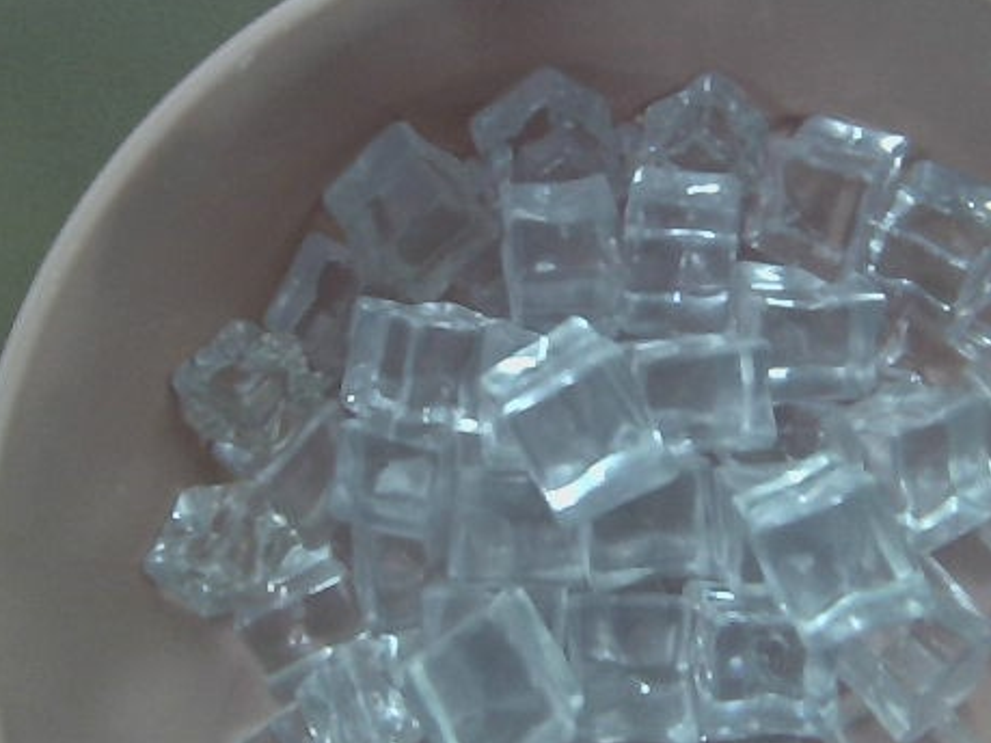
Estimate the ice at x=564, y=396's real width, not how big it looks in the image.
approximately 2.0 cm
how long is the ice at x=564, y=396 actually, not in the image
approximately 2.9 cm
